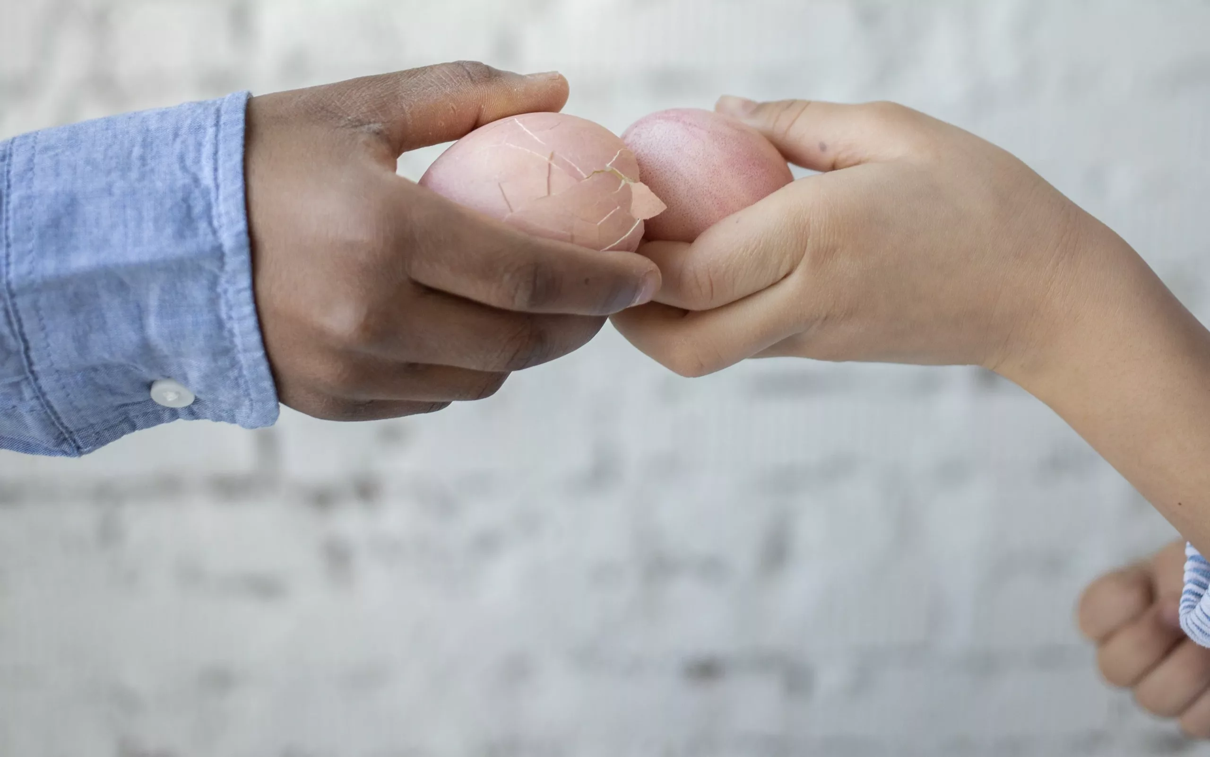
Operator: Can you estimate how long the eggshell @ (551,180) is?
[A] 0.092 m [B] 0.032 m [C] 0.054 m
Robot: [C] 0.054 m
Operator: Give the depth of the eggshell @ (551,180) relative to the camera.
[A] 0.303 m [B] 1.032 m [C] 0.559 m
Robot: [A] 0.303 m
